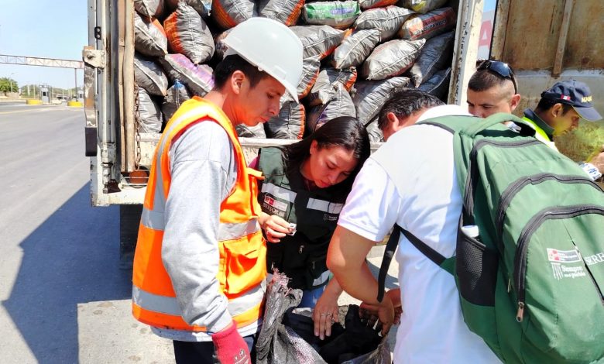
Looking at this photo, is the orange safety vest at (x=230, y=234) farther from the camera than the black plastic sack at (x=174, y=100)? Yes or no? no
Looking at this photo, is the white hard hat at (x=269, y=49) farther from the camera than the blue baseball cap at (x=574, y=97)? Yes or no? no
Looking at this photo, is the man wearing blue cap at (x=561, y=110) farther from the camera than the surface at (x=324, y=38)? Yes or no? no
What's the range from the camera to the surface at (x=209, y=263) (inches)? 57.4 inches or so.
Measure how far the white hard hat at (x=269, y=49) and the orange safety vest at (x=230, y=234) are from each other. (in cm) I'd say 51.3 centimeters.
